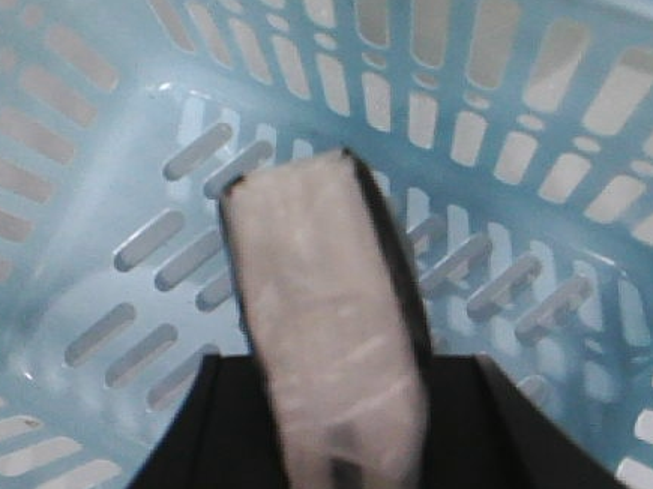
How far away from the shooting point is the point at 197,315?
12.97 inches

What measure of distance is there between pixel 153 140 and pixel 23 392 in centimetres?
12.5

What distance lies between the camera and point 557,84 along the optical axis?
0.21 metres

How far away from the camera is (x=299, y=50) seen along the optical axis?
27.3 cm

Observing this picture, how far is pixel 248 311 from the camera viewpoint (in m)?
0.10

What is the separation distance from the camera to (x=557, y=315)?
0.31 metres

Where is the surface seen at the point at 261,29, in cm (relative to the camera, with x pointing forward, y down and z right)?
(27.1, -8.0, -2.4)

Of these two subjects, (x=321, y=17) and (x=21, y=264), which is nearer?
(x=321, y=17)

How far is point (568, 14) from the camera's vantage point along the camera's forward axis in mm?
179

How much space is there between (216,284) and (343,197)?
23.4 centimetres

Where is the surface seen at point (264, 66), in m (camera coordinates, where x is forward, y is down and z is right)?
(0.306, -0.074, -0.026)

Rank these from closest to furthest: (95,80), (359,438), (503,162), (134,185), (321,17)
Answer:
(359,438), (321,17), (503,162), (95,80), (134,185)

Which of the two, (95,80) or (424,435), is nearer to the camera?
(424,435)

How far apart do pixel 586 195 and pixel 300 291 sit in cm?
20.5

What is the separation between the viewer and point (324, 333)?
97mm

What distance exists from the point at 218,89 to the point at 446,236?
12.6 centimetres

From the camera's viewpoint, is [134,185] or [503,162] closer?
[503,162]

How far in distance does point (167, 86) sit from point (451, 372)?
0.27 meters

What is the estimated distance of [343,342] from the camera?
0.10m

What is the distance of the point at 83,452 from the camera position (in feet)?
0.99

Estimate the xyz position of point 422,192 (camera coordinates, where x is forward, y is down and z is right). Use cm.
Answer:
(32.7, -2.3, 4.3)

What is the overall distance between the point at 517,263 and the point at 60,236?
20.3cm

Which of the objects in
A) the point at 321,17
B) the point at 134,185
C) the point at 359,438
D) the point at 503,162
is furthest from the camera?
the point at 134,185
